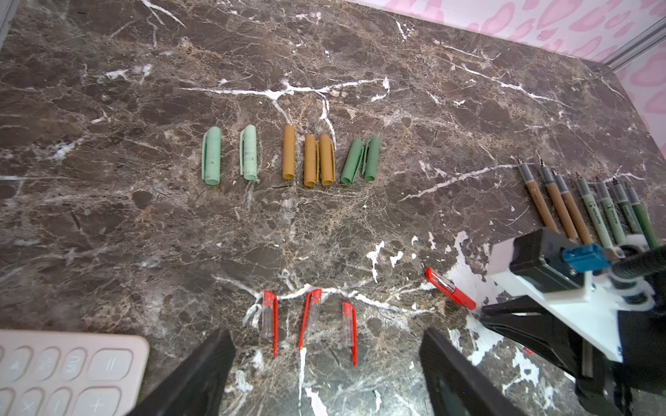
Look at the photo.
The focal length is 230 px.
Depth of the tan pen seen at (565,218) from the viewer? A rough figure will do.
approximately 352 mm
can u tell if the tan pen seen at (565,218) is left or right of gripper
right
